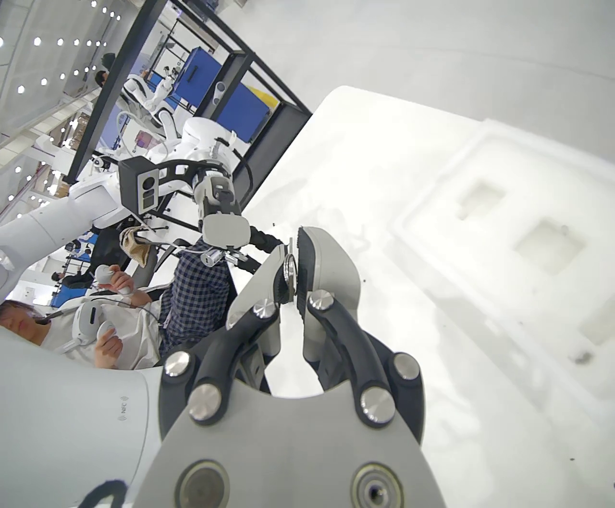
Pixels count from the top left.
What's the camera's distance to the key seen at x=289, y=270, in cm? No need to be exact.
approximately 11 cm

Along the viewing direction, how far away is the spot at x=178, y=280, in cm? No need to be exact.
approximately 72 cm

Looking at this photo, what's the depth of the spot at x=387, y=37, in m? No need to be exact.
approximately 1.44 m

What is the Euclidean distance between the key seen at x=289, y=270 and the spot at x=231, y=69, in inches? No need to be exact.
approximately 47 in

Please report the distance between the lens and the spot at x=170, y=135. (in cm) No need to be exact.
approximately 268 cm

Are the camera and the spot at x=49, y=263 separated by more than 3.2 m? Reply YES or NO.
YES

